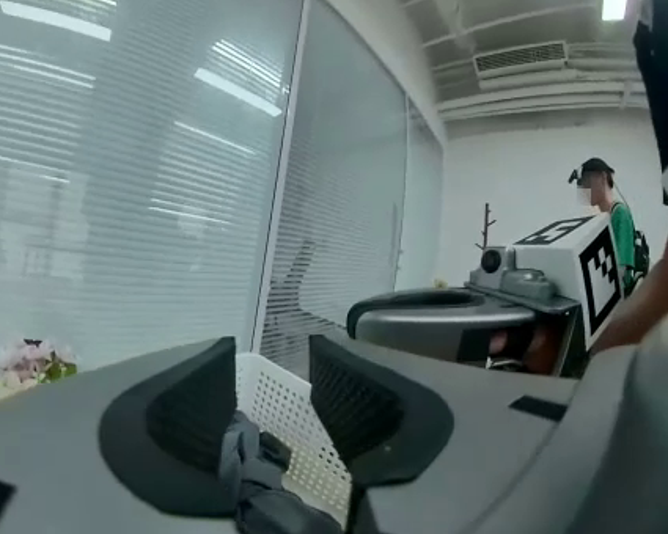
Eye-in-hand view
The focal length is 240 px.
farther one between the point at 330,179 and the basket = the point at 330,179
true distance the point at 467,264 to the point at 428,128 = 1281 millimeters
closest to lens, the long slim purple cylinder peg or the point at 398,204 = not in frame
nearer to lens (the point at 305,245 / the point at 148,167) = the point at 148,167
